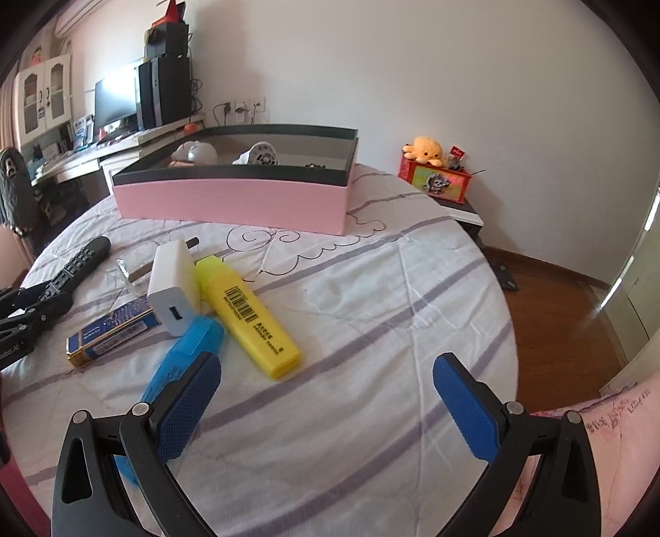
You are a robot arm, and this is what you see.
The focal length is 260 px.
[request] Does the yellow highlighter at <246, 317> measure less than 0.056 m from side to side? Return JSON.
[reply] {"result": true}
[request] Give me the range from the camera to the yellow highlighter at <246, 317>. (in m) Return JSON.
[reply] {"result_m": 0.135}
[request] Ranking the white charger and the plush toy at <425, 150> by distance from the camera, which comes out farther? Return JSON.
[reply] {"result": "plush toy"}
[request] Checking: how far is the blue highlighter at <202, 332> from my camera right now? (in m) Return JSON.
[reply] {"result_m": 0.125}
